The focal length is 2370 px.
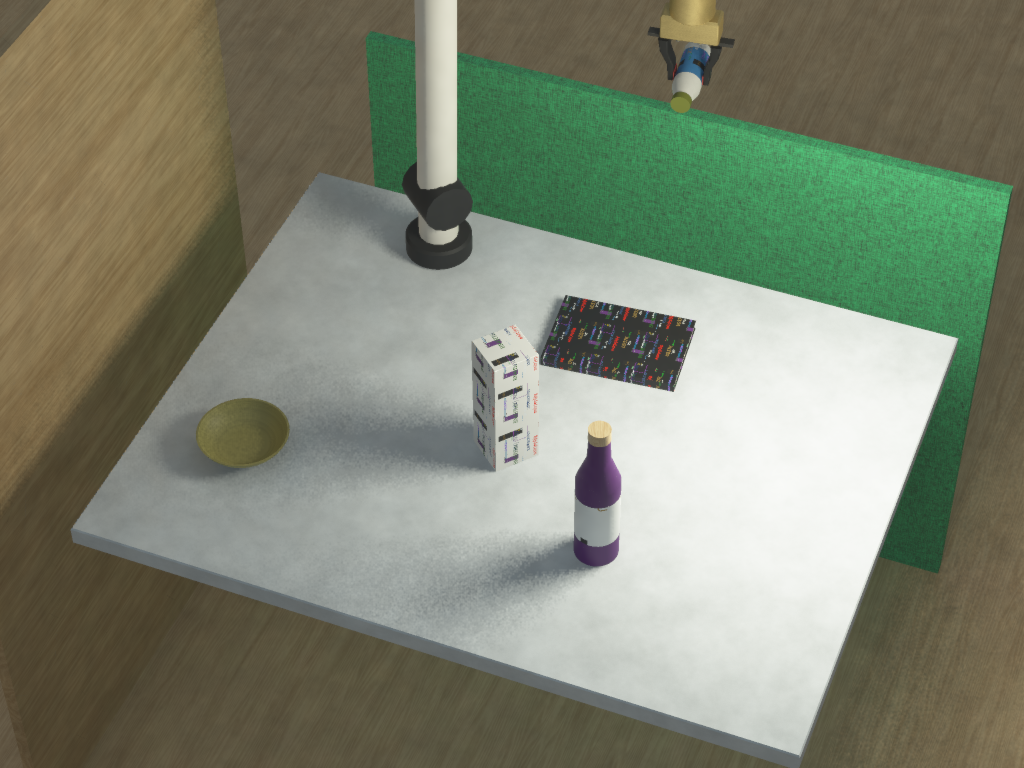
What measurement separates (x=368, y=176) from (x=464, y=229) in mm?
1339

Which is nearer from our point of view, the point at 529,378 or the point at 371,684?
the point at 529,378

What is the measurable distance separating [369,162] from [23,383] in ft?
5.59

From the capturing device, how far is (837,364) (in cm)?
337.5

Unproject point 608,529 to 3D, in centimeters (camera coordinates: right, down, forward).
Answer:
(12.5, 18.8, 306.7)

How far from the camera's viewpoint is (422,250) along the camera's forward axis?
11.477 feet

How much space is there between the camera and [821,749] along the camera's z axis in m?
3.83

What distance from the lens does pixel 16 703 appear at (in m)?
3.52

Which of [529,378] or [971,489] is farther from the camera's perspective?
[971,489]

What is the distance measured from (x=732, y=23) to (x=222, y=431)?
226.8cm

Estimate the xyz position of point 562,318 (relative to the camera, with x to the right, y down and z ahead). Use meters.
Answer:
(0.073, -0.095, 3.422)

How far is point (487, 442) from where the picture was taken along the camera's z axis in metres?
3.22

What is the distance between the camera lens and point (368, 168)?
485.2 cm

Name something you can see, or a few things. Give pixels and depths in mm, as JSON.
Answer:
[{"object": "bottle", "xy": [689, 76], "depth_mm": 3533}, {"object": "bowl", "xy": [242, 432], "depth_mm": 3283}]

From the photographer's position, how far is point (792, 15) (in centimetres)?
520.6

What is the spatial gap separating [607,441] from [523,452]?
0.28m

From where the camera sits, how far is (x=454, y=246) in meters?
3.50

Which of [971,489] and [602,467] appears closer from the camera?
[602,467]
